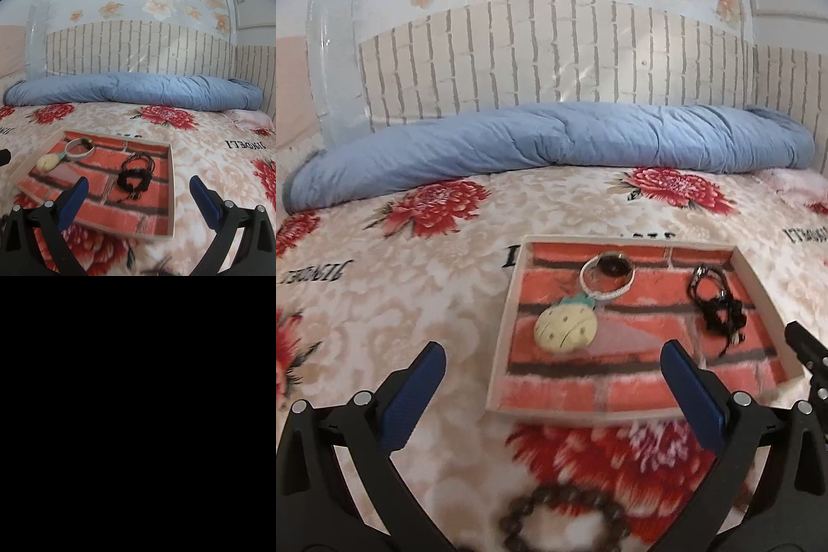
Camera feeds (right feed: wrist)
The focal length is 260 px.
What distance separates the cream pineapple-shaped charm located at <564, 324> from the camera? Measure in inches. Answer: About 9.2 inches.
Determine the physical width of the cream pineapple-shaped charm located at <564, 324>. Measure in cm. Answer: About 6.3 centimetres.
